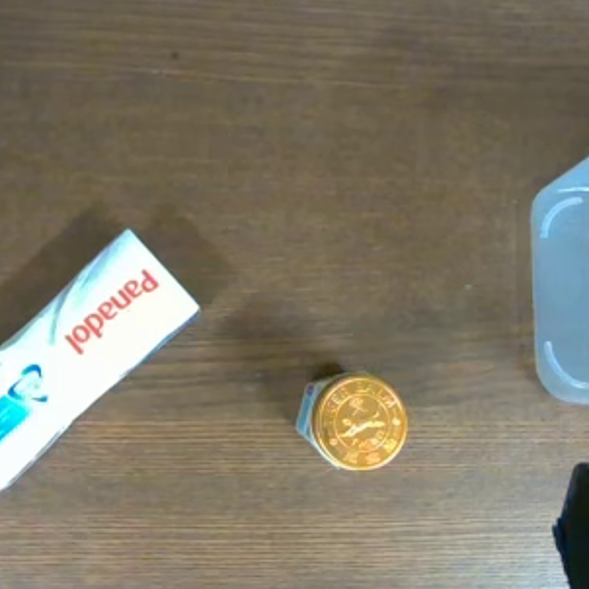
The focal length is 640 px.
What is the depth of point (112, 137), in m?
0.330
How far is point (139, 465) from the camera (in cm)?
30.3
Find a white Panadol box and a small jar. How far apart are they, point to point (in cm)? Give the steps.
White Panadol box: pixel (10, 404), depth ≈ 27.1 cm
Small jar: pixel (352, 414), depth ≈ 26.2 cm
Offset across the image ≈ 14.5 cm
Depth offset = 27.1 - 26.2 = 0.9 cm
Straight-line distance = √(offset across the image² + depth offset²) = √(14.5² + 0.9²) = 14.5 cm
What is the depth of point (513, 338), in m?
0.324
